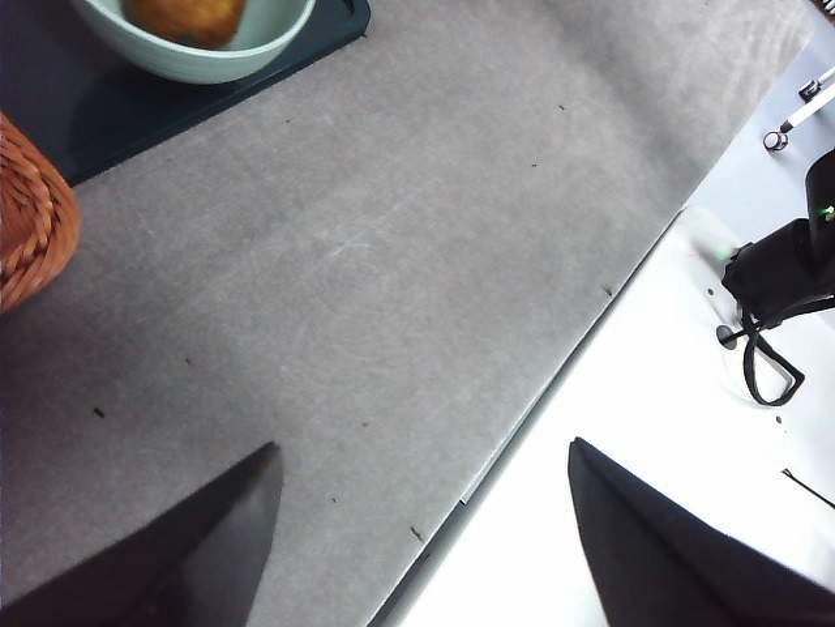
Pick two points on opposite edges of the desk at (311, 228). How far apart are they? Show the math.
Physical size ≈ 25.1 cm
Endpoints: (186, 133), (533, 396)
Apparent size = √((533 - 186)² + (396 - 133)²) = 435 px
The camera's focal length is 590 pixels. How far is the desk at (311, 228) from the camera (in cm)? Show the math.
Distance from the camera = focal length · physical size / apparent size = 590 · 25.1 / 435 = 34.0 cm
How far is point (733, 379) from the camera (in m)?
0.439
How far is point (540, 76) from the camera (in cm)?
48.2
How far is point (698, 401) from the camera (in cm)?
41.5
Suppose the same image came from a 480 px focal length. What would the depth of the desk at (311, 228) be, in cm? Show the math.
Distance from the camera = focal length · physical size / apparent size = 480 · 25.1 / 435 = 27.7 cm
